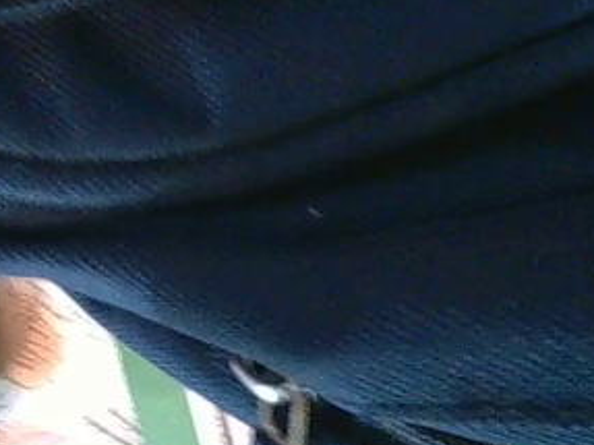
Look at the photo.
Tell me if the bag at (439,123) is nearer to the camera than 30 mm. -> no
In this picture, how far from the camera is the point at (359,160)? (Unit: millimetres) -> The point at (359,160) appears at a camera distance of 81 mm.
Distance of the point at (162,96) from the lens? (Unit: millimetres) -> The camera depth at the point at (162,96) is 85 mm.
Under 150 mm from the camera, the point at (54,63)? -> yes
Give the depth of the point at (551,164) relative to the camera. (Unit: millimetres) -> From where the picture was taken, the point at (551,164) is about 76 mm away.
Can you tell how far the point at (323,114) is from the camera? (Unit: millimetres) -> From the look of it, the point at (323,114) is 80 mm from the camera.
